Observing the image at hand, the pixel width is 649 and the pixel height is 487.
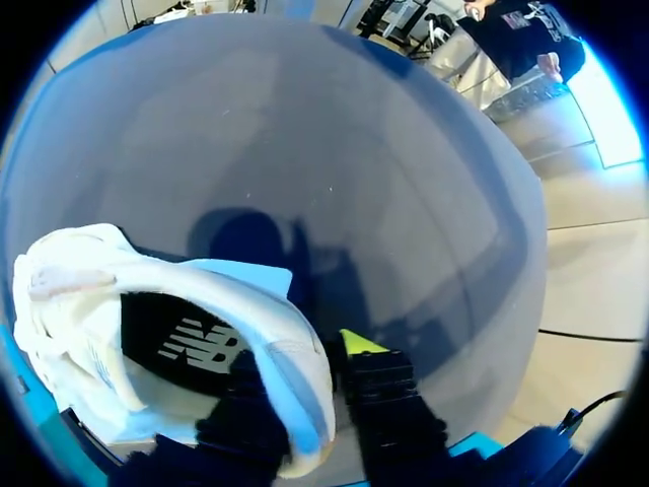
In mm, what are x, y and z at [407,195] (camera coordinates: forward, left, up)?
(190, -81, 51)

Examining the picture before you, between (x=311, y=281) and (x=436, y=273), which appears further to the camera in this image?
(x=436, y=273)

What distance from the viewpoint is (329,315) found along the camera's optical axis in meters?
0.162

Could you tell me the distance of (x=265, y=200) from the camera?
0.154 metres

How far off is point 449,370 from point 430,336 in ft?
0.247

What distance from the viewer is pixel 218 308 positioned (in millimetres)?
71

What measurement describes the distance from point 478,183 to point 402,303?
0.680 ft

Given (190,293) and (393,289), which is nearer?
(190,293)

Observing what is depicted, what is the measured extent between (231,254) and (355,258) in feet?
0.313

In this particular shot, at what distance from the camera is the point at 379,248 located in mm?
178

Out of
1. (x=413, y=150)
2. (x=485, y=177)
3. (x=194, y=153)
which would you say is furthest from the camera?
(x=485, y=177)

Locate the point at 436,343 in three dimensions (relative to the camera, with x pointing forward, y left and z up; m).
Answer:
(0.192, -0.123, -0.103)

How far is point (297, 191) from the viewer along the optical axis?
16.1cm

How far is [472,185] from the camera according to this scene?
0.225 meters

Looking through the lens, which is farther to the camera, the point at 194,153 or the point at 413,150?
the point at 413,150

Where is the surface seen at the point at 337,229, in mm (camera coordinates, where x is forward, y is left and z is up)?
(168, -12, 15)

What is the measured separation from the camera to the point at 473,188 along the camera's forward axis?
0.739ft

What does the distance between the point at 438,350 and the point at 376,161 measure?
209 mm

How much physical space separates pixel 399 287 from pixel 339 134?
14.8cm

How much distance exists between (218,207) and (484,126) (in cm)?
43.8

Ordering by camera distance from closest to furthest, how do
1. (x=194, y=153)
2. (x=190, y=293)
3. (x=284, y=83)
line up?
(x=190, y=293) → (x=194, y=153) → (x=284, y=83)

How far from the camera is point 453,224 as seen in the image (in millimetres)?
207

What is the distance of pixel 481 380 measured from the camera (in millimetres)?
223
